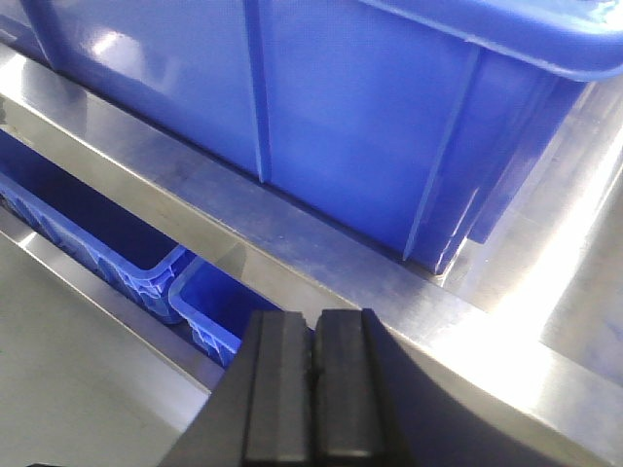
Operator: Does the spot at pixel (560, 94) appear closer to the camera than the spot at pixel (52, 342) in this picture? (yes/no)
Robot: Yes
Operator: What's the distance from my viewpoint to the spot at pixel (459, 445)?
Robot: ~2.6 inches
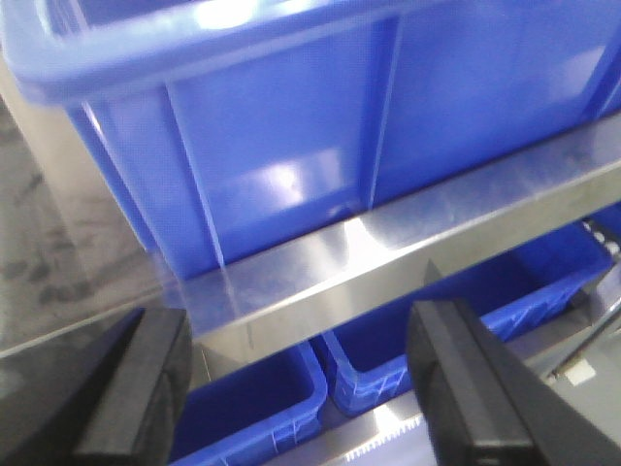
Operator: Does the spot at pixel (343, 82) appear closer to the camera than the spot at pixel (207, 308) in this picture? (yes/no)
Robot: Yes
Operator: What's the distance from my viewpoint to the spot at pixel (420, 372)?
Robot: ~4.0 inches
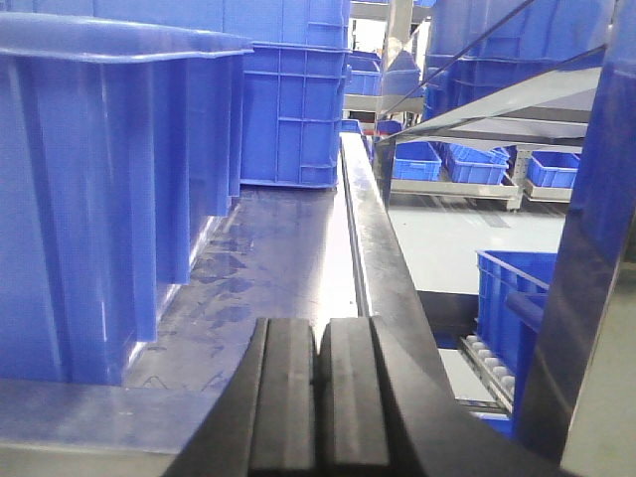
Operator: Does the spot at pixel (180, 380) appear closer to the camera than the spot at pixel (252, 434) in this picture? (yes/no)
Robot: No
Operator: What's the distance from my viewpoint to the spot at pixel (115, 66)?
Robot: ~7.9 inches
